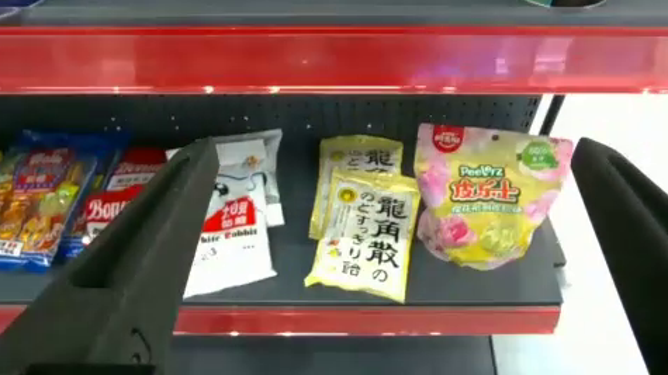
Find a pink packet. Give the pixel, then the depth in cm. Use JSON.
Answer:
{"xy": [488, 191], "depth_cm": 53.8}

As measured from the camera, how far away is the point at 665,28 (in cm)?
25.1

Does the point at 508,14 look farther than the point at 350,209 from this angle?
No

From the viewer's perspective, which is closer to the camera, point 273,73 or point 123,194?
point 273,73

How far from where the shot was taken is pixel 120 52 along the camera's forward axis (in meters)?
0.269

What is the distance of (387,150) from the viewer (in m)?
0.736

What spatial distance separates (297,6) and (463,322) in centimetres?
48.2

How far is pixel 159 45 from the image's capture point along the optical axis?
0.873ft

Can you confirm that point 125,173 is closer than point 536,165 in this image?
No

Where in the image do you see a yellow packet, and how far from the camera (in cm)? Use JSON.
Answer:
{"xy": [366, 221], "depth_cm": 63.9}

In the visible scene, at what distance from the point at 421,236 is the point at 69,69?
0.477 metres

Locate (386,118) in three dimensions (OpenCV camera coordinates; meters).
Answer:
(0.084, -0.110, 0.728)

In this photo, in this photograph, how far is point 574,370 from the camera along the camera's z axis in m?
1.009

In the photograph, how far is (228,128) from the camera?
75.6cm

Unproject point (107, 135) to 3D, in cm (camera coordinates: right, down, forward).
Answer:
(-36.3, -8.4, 75.7)

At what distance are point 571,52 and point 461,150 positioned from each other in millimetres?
265

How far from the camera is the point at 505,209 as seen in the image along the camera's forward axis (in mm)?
547

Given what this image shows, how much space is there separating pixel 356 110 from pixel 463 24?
0.464m

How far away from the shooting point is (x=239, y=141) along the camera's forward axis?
0.704 meters
